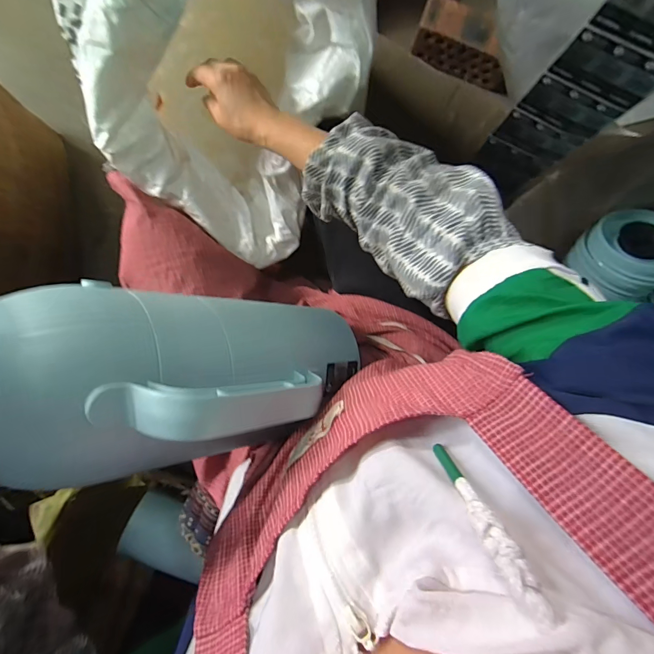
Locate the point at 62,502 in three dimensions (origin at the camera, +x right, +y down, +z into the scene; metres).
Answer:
(-0.474, 0.314, 0.681)

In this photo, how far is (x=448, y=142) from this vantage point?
94.1cm

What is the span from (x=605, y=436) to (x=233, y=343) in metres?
0.223

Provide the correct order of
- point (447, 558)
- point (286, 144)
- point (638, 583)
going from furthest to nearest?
point (286, 144) > point (447, 558) > point (638, 583)

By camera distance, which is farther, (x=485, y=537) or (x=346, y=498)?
(x=346, y=498)

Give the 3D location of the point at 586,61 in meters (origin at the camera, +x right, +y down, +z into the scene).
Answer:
(0.258, -0.264, 0.378)

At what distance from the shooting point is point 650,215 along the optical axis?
1.940ft

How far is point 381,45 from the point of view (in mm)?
840

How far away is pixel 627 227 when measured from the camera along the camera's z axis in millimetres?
621

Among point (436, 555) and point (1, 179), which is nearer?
point (436, 555)

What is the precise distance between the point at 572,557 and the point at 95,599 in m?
1.072

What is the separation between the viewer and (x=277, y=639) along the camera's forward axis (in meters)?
0.172

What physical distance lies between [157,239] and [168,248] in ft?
0.056

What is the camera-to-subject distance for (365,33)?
0.415 meters

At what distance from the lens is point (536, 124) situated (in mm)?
475

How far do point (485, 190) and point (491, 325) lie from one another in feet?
0.355

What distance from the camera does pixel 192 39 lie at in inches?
19.83

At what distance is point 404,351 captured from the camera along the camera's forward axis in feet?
1.393

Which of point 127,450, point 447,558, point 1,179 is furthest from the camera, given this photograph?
point 1,179

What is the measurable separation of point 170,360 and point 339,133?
9.91 inches

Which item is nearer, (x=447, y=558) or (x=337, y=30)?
(x=447, y=558)

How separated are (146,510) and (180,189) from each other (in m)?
0.611

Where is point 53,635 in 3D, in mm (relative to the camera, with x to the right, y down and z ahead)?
(-206, 233, 287)
